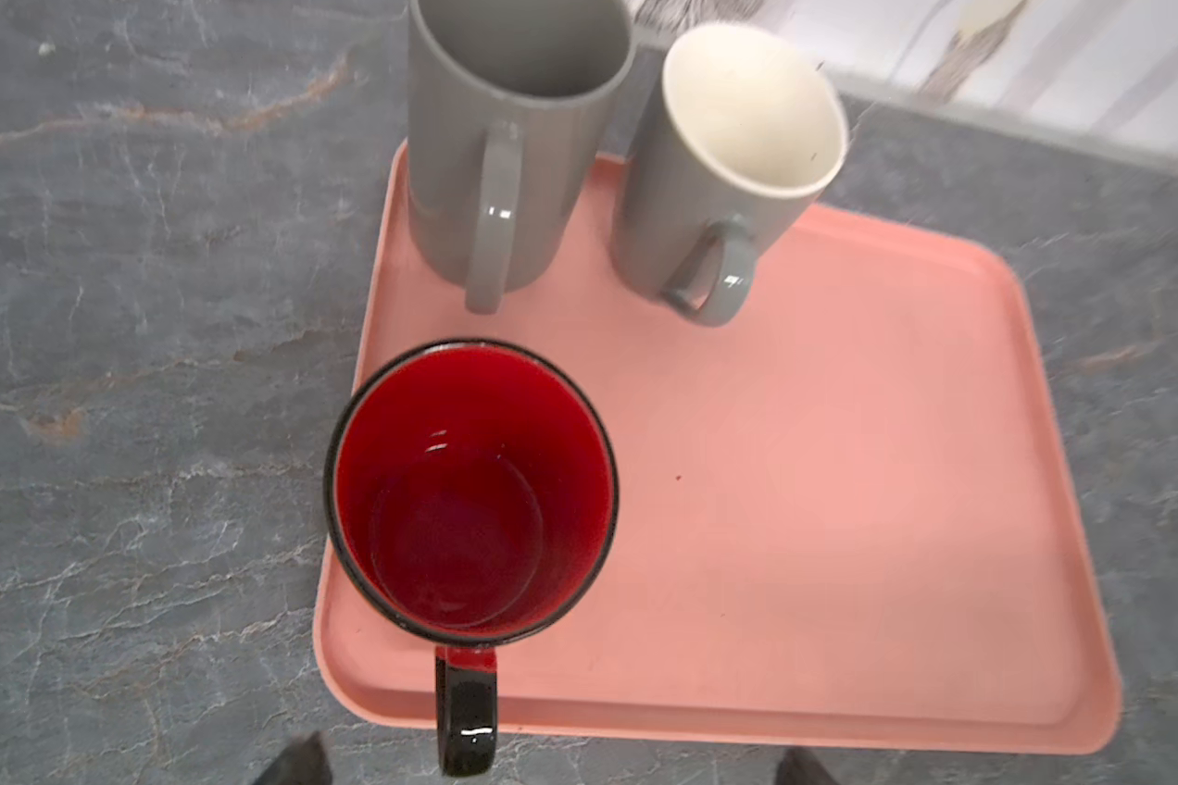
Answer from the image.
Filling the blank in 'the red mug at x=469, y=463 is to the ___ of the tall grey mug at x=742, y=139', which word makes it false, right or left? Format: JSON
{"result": "right"}
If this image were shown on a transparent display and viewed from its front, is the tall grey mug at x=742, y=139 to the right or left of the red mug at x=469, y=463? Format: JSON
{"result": "right"}
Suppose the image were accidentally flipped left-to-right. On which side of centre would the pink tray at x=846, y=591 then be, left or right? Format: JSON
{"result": "left"}
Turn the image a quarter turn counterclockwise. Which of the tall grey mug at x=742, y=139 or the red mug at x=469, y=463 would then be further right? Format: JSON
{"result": "the red mug"}
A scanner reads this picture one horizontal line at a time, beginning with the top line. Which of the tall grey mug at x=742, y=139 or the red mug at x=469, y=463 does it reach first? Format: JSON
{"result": "the tall grey mug"}
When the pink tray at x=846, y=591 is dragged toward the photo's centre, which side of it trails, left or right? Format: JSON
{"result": "right"}
